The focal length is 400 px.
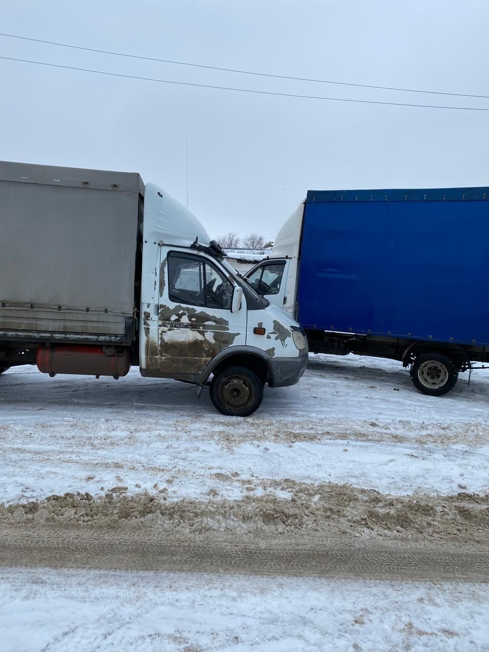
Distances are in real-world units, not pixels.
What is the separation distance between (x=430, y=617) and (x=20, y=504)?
10.2 ft

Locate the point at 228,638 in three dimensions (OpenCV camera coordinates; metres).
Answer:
(-0.09, 1.67, 2.14)

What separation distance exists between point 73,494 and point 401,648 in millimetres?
2695

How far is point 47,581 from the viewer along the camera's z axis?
8.21 feet

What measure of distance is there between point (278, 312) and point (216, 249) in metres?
1.30

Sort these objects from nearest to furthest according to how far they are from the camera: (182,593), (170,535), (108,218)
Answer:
1. (182,593)
2. (170,535)
3. (108,218)

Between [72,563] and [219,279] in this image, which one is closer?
[72,563]

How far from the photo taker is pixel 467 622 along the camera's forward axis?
2.31 meters

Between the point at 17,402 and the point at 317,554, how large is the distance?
513cm

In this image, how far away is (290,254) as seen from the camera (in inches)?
342

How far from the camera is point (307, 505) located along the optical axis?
345 centimetres

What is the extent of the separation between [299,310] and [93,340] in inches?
173

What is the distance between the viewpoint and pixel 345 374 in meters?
9.10

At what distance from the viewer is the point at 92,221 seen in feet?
17.8

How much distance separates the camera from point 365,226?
25.6ft

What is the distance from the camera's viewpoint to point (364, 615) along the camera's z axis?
2.35m

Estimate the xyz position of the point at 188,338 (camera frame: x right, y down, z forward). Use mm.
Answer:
(-781, 175, 5586)

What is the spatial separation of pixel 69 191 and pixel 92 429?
3.17m

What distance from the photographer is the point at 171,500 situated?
3439mm

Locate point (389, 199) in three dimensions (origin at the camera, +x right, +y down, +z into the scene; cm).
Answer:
(277, -241, 761)

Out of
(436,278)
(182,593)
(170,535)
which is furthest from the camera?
(436,278)

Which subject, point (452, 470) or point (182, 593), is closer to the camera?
point (182, 593)

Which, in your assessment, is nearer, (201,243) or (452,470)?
(452,470)
